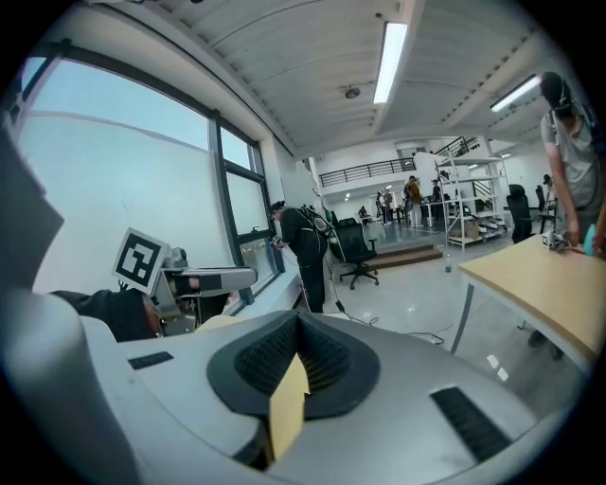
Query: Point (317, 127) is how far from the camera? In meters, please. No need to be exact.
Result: Around 2.3 m.
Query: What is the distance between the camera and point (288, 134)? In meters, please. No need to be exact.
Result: Around 2.4 m.
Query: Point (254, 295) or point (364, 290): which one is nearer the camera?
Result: Point (254, 295).
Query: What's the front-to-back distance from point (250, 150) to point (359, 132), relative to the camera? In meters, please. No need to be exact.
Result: Around 0.5 m.
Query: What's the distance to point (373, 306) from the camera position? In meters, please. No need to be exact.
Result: Around 1.5 m.
